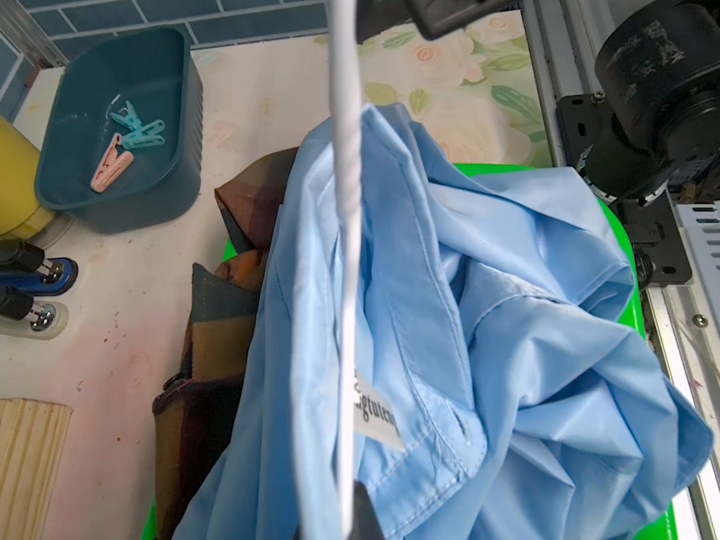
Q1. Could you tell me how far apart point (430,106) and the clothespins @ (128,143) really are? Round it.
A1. approx 0.37 m

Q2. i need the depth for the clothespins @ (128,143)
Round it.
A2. Looks like 0.46 m.

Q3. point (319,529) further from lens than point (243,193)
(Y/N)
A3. N

